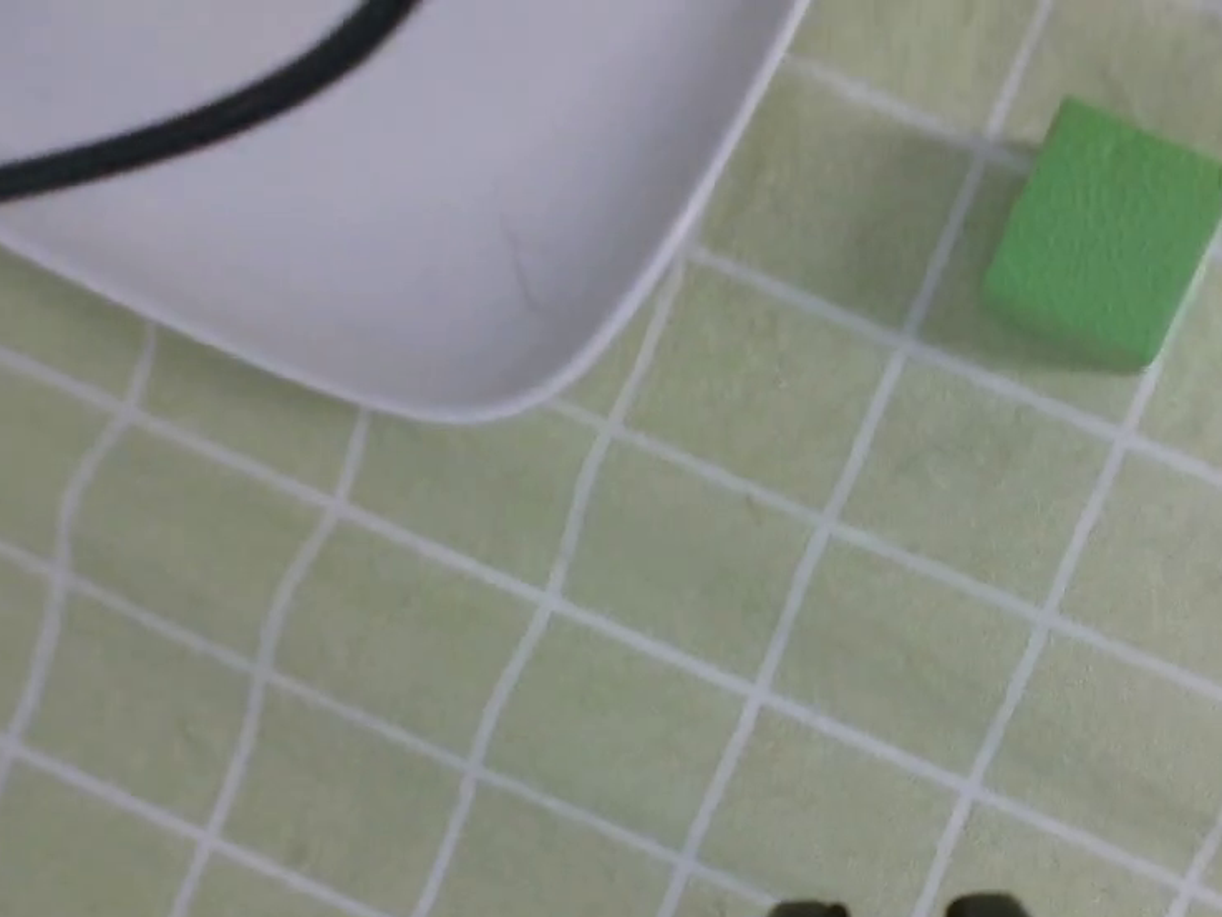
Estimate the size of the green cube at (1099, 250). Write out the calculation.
Physical size ≈ 3.6 cm
Edges: (1059, 338), (1152, 136)
Size in pixels = √((1152 - 1059)² + (338 - 136)²) = 222 px
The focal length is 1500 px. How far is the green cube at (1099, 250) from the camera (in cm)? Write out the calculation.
Depth = focal length · physical size / size in pixels = 1500 · 3.6 / 222 = 24.3 cm
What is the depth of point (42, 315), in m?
0.313
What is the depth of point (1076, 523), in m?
0.295
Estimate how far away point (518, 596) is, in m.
0.308
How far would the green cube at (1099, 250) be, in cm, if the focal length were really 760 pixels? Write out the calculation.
Depth = focal length · physical size / size in pixels = 760 · 3.6 / 222 = 12.3 cm
